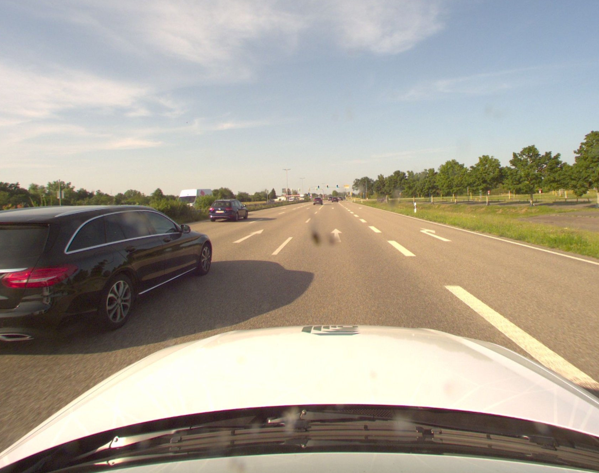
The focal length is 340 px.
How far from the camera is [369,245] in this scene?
10496mm

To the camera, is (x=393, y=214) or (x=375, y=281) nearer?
(x=375, y=281)

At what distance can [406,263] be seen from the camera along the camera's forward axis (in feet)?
25.3

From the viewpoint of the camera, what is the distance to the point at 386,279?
618 centimetres

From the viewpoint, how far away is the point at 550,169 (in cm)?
4084

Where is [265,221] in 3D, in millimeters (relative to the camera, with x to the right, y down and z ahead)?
(-2181, -1013, 22568)

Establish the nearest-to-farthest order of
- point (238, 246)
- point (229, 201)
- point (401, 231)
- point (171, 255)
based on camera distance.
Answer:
point (171, 255), point (238, 246), point (401, 231), point (229, 201)

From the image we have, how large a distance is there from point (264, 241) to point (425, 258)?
5904 mm

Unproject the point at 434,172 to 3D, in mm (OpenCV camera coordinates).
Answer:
(28576, -13267, 70110)

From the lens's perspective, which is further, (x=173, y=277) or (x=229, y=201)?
(x=229, y=201)

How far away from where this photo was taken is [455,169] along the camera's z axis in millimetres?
61212

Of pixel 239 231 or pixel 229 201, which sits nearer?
pixel 239 231

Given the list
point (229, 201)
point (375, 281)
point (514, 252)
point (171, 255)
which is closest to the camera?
point (171, 255)

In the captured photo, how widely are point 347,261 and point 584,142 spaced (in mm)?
39811

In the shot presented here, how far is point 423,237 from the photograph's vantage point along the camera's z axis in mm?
12067

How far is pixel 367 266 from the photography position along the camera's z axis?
7495 mm

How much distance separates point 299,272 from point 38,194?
10484 millimetres

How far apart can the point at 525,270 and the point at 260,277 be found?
5252 mm

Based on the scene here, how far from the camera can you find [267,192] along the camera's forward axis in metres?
60.1

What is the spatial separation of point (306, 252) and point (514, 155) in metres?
46.7

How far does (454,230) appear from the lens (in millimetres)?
14312

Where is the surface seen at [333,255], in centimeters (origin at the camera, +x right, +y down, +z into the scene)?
(87, 47, 895)

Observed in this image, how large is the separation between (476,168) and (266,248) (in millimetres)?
52634
